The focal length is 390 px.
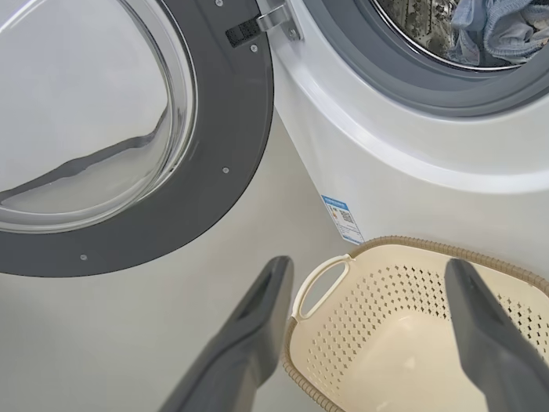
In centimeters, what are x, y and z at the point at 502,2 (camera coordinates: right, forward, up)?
(19.7, 29.7, 17.9)

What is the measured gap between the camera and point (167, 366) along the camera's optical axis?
0.683 m

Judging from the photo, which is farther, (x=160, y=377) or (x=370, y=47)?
(x=160, y=377)

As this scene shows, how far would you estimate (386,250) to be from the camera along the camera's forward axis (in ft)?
1.577

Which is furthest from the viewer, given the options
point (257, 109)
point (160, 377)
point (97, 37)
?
point (160, 377)

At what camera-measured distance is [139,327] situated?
0.808 metres

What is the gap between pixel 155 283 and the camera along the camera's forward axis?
90.4 cm

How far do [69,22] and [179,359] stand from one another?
52.1cm

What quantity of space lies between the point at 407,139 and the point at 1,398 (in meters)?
0.897

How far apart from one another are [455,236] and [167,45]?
0.372m

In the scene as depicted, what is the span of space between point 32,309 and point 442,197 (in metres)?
1.041

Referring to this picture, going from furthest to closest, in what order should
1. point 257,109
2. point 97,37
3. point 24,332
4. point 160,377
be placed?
point 24,332 → point 160,377 → point 257,109 → point 97,37

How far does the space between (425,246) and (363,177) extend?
4.84 inches

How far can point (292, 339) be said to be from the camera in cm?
44.4

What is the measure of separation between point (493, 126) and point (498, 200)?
0.074 meters

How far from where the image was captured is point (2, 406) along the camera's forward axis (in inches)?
31.61

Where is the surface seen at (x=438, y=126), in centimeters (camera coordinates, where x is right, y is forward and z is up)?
(16.4, 36.1, 8.0)

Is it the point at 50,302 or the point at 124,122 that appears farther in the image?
the point at 50,302

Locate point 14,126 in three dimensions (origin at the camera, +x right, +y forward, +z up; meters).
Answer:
(-0.236, 0.401, 0.073)

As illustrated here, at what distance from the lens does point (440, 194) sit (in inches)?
15.50

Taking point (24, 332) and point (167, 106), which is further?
point (24, 332)

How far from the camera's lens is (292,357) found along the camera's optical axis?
43.7cm

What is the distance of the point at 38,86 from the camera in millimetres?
392
